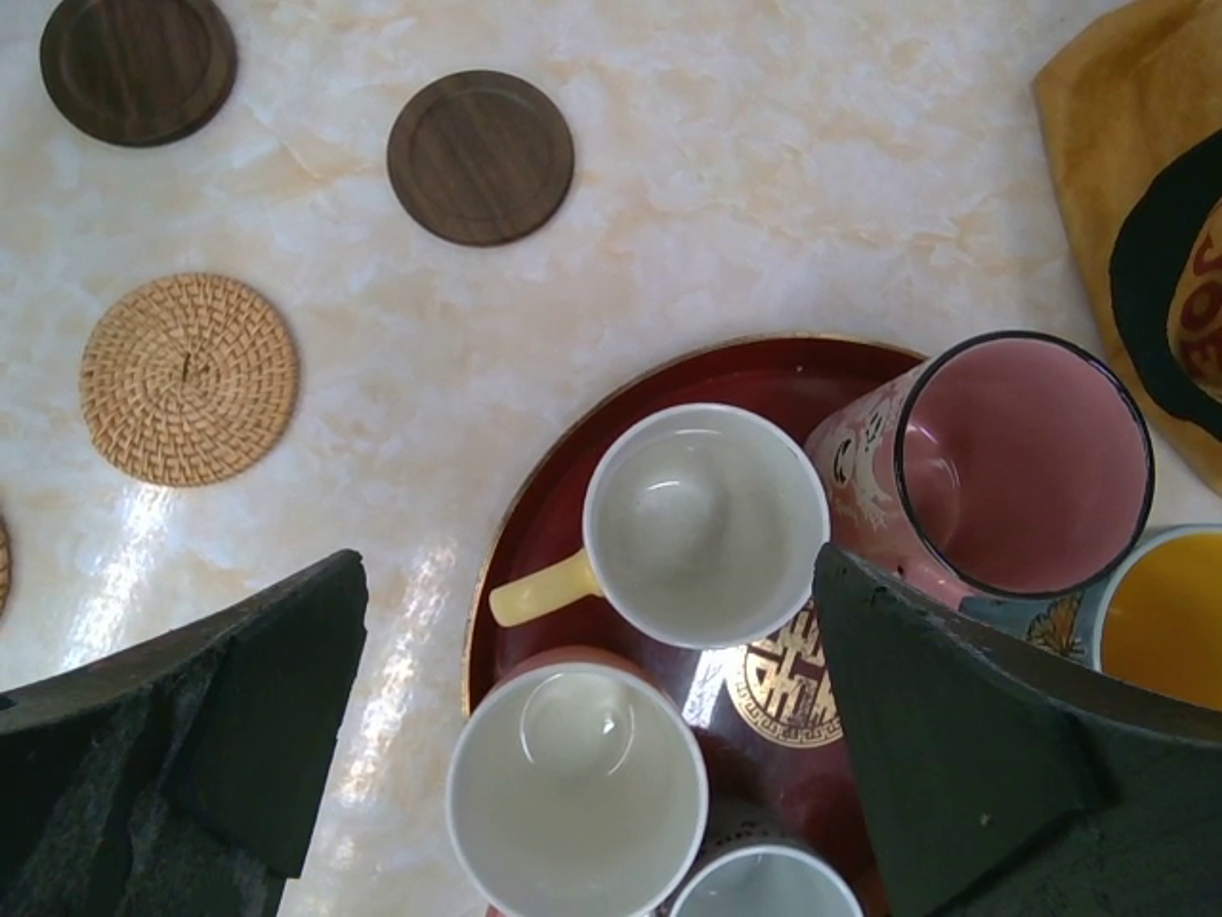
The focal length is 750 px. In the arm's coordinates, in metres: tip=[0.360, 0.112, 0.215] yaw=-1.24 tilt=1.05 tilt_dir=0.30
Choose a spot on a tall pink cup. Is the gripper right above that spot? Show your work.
Tall pink cup: at (990, 472)
Spot straight below the gripper: (579, 578)
Error right in the image ≈ 0.179 m
Error up in the image ≈ 0.048 m
Image right, in the arm's axes = (cos(yaw), sin(yaw)) = (cos(-1.24), sin(-1.24)) = (0.325, -0.946)
Image up, in the arm's axes = (-sin(yaw), cos(yaw)) = (0.946, 0.325)
Move = error right × image right + error up × image up = 0.179 × (0.325, -0.946) + 0.048 × (0.946, 0.325) = (0.104, -0.154) m
New position = tip + move = (0.360, 0.112) + (0.104, -0.154) = (0.464, -0.042) m
Length of the move = √(0.104² + (-0.154)²) = 0.186 m
Lined up (within 0.02 m)? 0.186 ≥ 0.02, so no
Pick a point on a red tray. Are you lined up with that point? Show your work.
Red tray: at (757, 705)
Spot straight below the gripper: (579, 578)
Error right in the image ≈ 0.084 m
Error up in the image ≈ -0.054 m
Image right, in the arm's axes = (cos(yaw), sin(yaw)) = (cos(-1.24), sin(-1.24)) = (0.325, -0.946)
Image up, in the arm's axes = (-sin(yaw), cos(yaw)) = (0.946, 0.325)
Move = error right × image right + error up × image up = 0.084 × (0.325, -0.946) + (-0.054) × (0.946, 0.325) = (-0.024, -0.097) m
New position = tip + move = (0.360, 0.112) + (-0.024, -0.097) = (0.336, 0.015) m
Length of the move = √((-0.024)² + (-0.097)²) = 0.100 m
Lined up (within 0.02 m)? 0.100 ≥ 0.02, so no
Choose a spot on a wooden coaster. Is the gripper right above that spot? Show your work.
Wooden coaster: at (482, 144)
Spot straight below the gripper: (579, 578)
Error right in the image ≈ -0.047 m
Error up in the image ≈ 0.210 m
Image right, in the arm's axes = (cos(yaw), sin(yaw)) = (cos(-1.24), sin(-1.24)) = (0.325, -0.946)
Image up, in the arm's axes = (-sin(yaw), cos(yaw)) = (0.946, 0.325)
Move = error right × image right + error up × image up = -0.047 × (0.325, -0.946) + 0.210 × (0.946, 0.325) = (0.183, 0.113) m
New position = tip + move = (0.360, 0.112) + (0.183, 0.113) = (0.543, 0.225) m
Length of the move = √(0.183² + 0.113²) = 0.215 m
Lined up (within 0.02 m)? 0.215 ≥ 0.02, so no
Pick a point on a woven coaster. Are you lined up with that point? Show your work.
Woven coaster: at (188, 367)
Spot straight below the gripper: (579, 578)
Error right in the image ≈ -0.178 m
Error up in the image ≈ 0.096 m
Image right, in the arm's axes = (cos(yaw), sin(yaw)) = (cos(-1.24), sin(-1.24)) = (0.325, -0.946)
Image up, in the arm's axes = (-sin(yaw), cos(yaw)) = (0.946, 0.325)
Move = error right × image right + error up × image up = -0.178 × (0.325, -0.946) + 0.096 × (0.946, 0.325) = (0.033, 0.200) m
New position = tip + move = (0.360, 0.112) + (0.033, 0.200) = (0.393, 0.312) m
Length of the move = √(0.033² + 0.200²) = 0.203 m
Lined up (within 0.02 m)? 0.203 ≥ 0.02, so no
